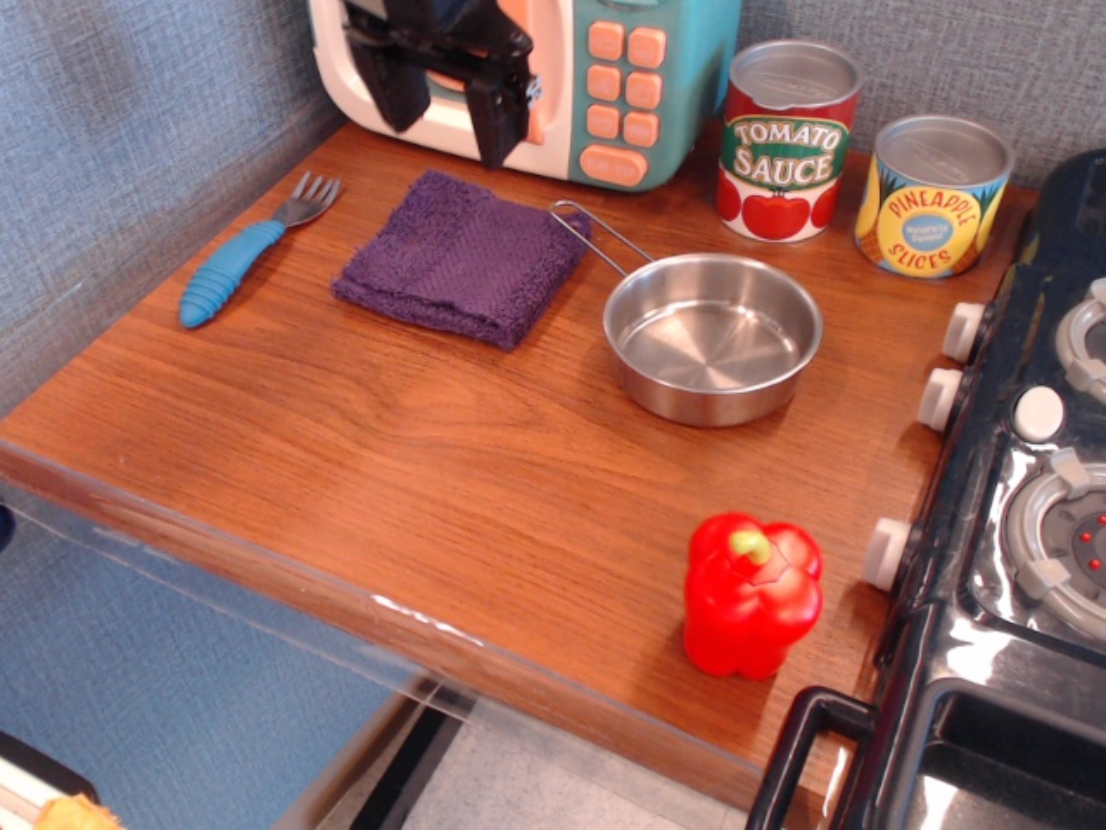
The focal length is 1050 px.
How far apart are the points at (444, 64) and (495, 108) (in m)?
0.034
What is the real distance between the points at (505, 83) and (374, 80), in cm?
7.4
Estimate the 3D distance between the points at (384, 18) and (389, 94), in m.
0.045
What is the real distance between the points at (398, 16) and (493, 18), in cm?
3.9
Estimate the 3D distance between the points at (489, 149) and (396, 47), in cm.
6.0
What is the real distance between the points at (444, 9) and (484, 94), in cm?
3.6
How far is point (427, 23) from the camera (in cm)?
42.2
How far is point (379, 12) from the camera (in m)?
0.439
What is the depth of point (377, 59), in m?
0.461
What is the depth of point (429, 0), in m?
0.412
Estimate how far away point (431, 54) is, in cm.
44.9
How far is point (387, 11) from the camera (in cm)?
43.2
